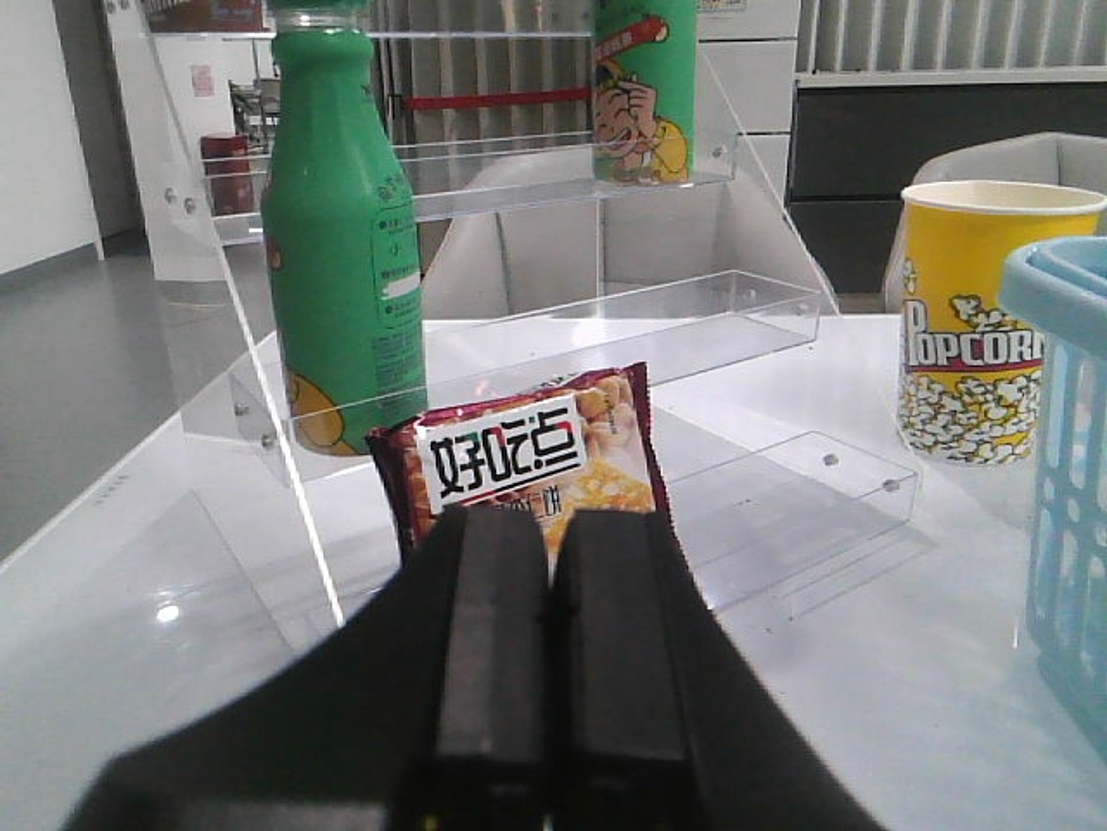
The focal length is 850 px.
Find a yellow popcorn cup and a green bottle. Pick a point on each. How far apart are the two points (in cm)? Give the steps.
Yellow popcorn cup: at (971, 367), depth ~ 55.8 cm
Green bottle: at (336, 203), depth ~ 34.9 cm
Difference across the image ~ 36.7 cm
Depth difference = 55.8 - 34.9 = 20.9 cm
Distance = sqrt(difference across the image**2 + depth difference**2) = sqrt(36.7**2 + 20.9**2) = 42.2 cm
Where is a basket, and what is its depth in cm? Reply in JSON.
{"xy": [1055, 277], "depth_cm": 32.5}
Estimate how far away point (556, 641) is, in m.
0.088
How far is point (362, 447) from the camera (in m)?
0.380
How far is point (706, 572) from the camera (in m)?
0.471
